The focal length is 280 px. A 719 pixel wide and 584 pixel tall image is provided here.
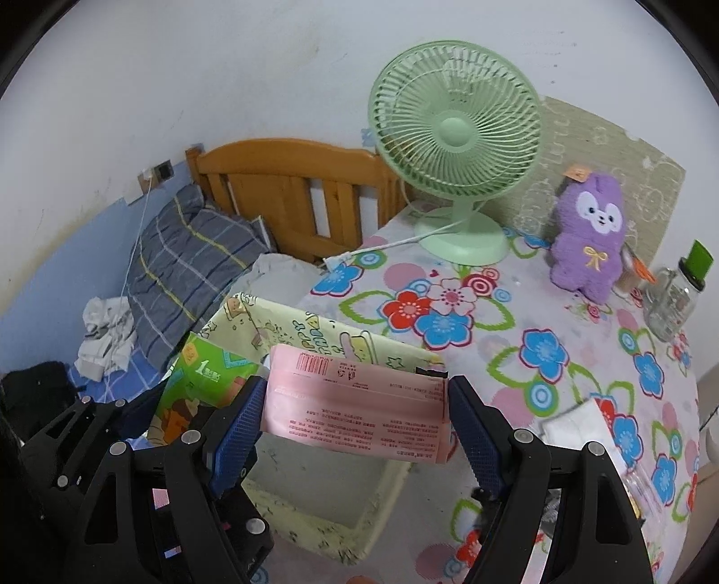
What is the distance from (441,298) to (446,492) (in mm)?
244

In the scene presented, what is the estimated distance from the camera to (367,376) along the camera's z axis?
0.364 ft

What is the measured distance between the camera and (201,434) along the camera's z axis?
71 millimetres

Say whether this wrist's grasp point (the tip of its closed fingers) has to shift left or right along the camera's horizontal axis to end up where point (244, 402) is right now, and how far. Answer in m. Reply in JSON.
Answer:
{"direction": "left", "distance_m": 0.042}

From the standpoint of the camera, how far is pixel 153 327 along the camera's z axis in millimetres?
648

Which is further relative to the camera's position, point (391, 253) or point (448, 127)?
point (391, 253)

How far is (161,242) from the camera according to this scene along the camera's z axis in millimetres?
779

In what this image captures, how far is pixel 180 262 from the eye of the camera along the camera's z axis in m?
0.74

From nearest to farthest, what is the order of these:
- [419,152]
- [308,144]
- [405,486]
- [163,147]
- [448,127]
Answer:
[405,486] → [448,127] → [419,152] → [308,144] → [163,147]

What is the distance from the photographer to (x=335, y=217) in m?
0.71

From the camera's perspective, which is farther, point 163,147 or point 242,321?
point 163,147

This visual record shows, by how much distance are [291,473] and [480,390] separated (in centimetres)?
20.6

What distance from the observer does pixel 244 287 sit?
680 millimetres

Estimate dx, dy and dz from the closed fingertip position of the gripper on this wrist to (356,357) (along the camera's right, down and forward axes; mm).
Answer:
(-2, 4, 92)

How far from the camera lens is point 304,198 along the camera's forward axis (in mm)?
726

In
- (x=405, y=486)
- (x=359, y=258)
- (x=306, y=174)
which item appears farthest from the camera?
(x=306, y=174)

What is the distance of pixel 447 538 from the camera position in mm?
165

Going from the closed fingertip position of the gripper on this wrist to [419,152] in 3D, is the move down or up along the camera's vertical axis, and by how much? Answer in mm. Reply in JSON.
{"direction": "up", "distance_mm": 220}

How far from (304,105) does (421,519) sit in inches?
31.02

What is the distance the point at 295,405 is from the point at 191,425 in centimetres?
6.2

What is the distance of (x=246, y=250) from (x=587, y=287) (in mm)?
851

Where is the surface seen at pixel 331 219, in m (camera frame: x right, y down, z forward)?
(-0.070, -0.240, 0.723)

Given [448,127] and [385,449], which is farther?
[448,127]

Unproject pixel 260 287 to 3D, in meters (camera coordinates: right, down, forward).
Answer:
(-0.198, -0.042, 0.540)

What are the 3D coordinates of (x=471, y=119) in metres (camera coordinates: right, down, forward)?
(0.121, -0.200, 0.225)

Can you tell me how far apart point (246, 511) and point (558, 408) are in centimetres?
31.0

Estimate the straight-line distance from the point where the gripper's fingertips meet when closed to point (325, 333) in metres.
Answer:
0.10
